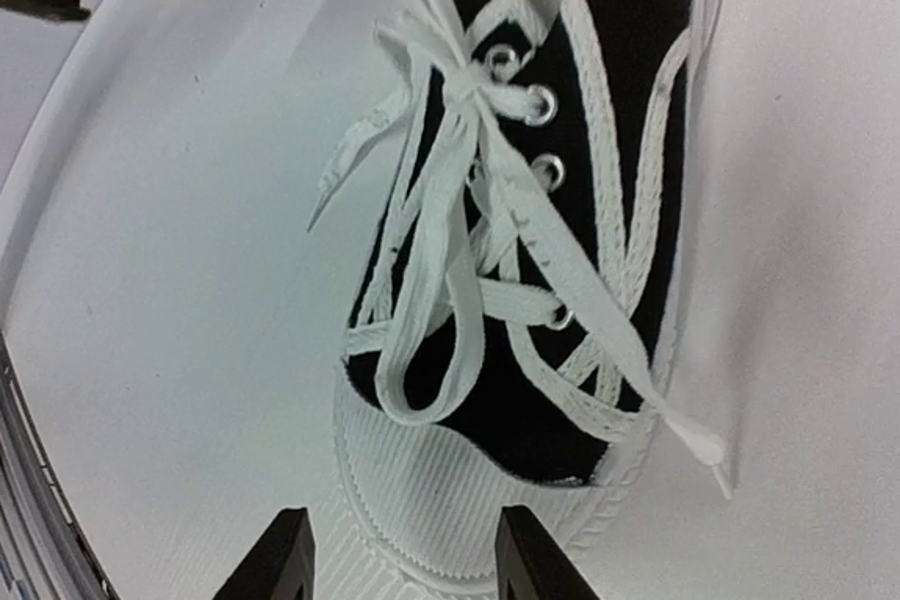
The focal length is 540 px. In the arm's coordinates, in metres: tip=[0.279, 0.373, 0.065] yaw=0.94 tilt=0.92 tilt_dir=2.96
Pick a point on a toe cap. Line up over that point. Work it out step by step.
Toe cap: pixel (467, 509)
Spot straight below the gripper: (468, 514)
Gap right in the image ≈ 0.000 m
Gap up in the image ≈ 0.001 m
Image right, in the arm's axes = (cos(yaw), sin(yaw)) = (cos(0.94), sin(0.94)) = (0.590, 0.808)
Image up, in the arm's axes = (-sin(yaw), cos(yaw)) = (-0.808, 0.590)
Move = gap right · image right + gap up · image up = 0.000 · (0.590, 0.808) + 0.001 · (-0.808, 0.590) = (-0.001, 0.001) m
New position = tip + move = (0.279, 0.373) + (-0.001, 0.001) = (0.278, 0.374) m
Distance to move = √((-0.001)² + 0.001²) = 0.001 m
Lined up to begin with (within 0.02 m)? 0.001 < 0.02, so yes
